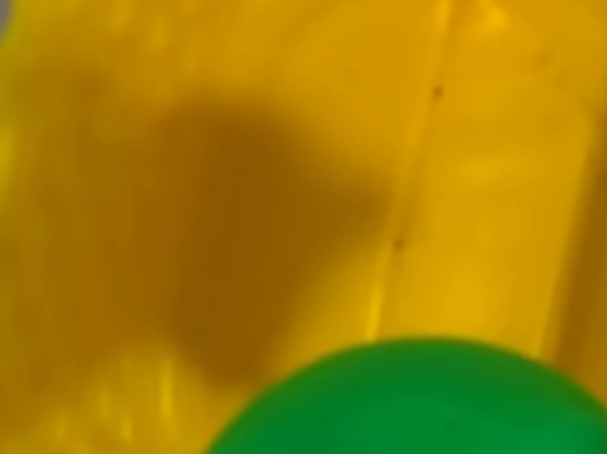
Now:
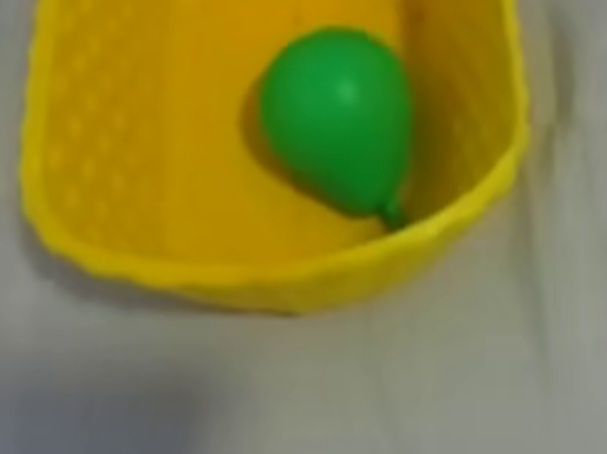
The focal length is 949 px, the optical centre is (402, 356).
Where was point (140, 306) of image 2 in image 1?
out of view
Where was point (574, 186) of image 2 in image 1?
out of view
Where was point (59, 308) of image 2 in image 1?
out of view
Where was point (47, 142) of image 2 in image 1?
out of view
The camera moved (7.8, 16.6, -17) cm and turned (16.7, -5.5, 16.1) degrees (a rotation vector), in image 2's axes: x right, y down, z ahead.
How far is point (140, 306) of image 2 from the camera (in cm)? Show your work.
In image 1: out of view, so can't triangulate
Depth ≈ 44.1 cm
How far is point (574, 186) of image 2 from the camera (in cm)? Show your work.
In image 1: out of view, so can't triangulate
Depth ≈ 44.1 cm
